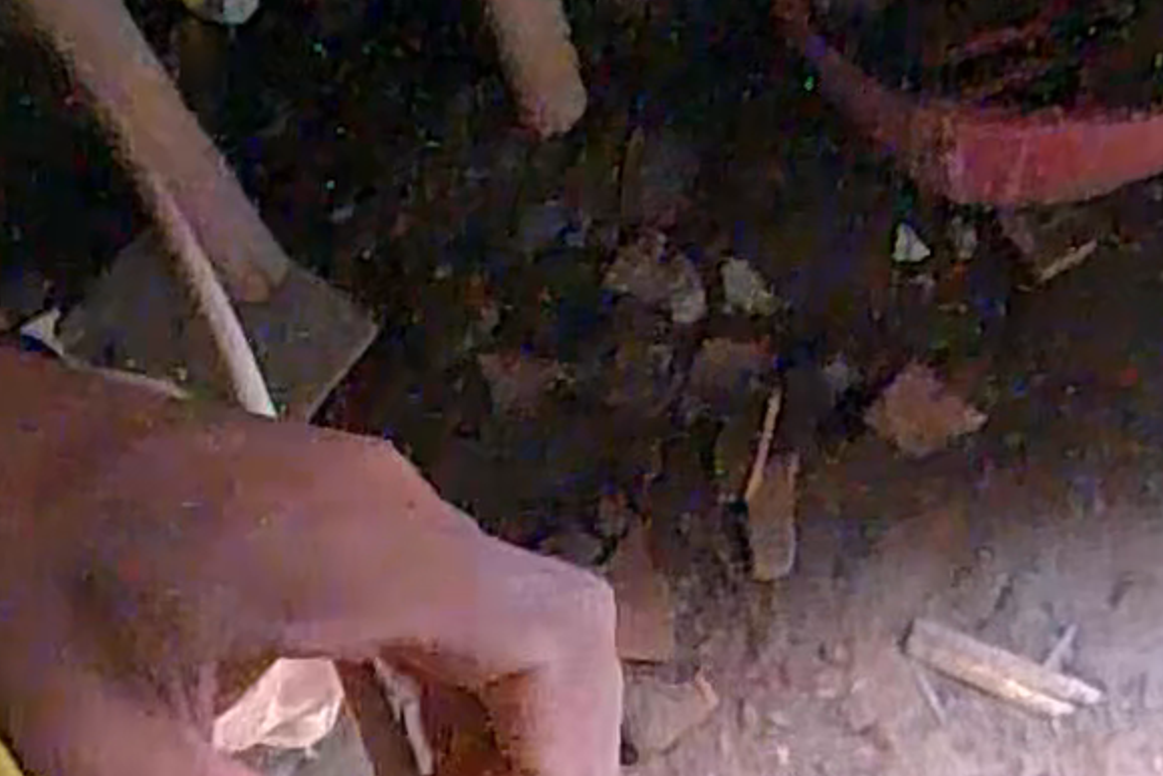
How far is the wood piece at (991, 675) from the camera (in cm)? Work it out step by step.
Endpoints: (906, 636), (1094, 708)
Actual size ≈ 16.0 cm
Apparent size = √((1094 − 906)² + (708 − 636)²) = 201 px
Focal length ≈ 1500 px
Depth = focal length × actual size / apparent size = 1500 × 16.0 / 201 = 119.4 cm
